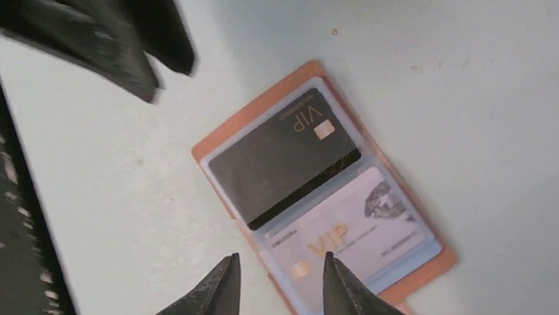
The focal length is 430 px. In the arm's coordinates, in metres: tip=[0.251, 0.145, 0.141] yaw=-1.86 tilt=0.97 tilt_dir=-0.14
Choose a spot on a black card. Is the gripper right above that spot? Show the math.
Black card: pixel (298, 150)
Spot straight below the gripper: (326, 254)
Error right in the picture ~ -0.016 m
Error up in the picture ~ 0.065 m
Picture right, in the arm's axes = (cos(yaw), sin(yaw)) = (cos(-1.86), sin(-1.86)) = (-0.285, -0.958)
Picture up, in the arm's axes = (-sin(yaw), cos(yaw)) = (0.958, -0.285)
Move = error right * picture right + error up * picture up = -0.016 * (-0.285, -0.958) + 0.065 * (0.958, -0.285) = (0.067, -0.003) m
Goal = tip + move = (0.251, 0.145) + (0.067, -0.003) = (0.318, 0.142) m
Distance to move = sqrt(0.067**2 + (-0.003)**2) = 0.067 m
Lined up (within 0.02 m)? 0.067 >= 0.02, so no
